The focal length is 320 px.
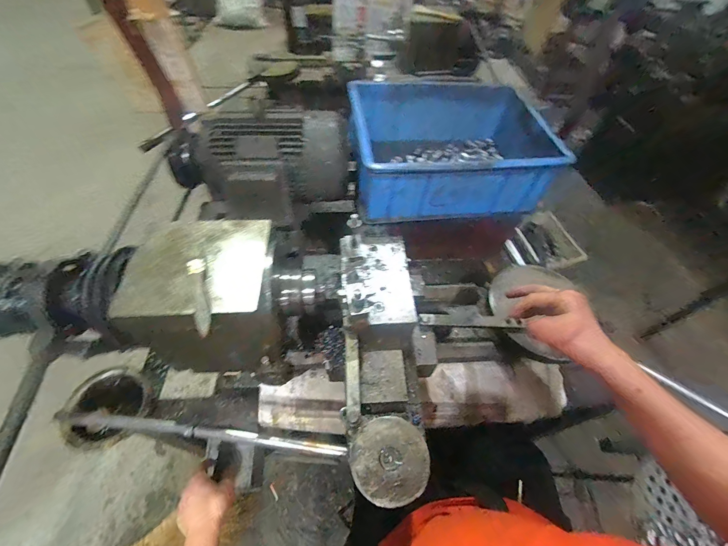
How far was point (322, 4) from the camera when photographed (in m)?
2.28

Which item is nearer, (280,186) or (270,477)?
(280,186)

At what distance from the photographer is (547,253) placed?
0.86 metres

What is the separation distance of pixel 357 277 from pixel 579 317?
31.8cm

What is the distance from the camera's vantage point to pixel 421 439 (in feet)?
1.41

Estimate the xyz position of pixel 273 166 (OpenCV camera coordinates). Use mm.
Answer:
(-181, -212, 644)

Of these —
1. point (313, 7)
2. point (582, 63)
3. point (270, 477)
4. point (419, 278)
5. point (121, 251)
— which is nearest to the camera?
point (121, 251)

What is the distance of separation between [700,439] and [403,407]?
326 mm

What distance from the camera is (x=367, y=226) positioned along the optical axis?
0.65 meters

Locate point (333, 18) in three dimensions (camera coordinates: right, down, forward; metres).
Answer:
(-0.224, -1.849, 2.345)

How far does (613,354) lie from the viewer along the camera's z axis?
376 mm

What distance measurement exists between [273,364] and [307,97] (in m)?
1.10

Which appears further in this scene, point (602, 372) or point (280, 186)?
point (280, 186)

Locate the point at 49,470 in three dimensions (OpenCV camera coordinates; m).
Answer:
(-1.086, 0.683, 1.115)

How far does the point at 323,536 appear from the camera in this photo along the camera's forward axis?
107.4 centimetres

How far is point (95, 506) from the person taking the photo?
111.3cm

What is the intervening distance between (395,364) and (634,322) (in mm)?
1934

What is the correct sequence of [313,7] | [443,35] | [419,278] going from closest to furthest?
[419,278] < [443,35] < [313,7]

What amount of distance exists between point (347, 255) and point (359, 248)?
0.094ft

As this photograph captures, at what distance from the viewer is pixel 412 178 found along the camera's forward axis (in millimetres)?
597

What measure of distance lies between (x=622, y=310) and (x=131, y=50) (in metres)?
2.37

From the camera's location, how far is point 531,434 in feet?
2.39
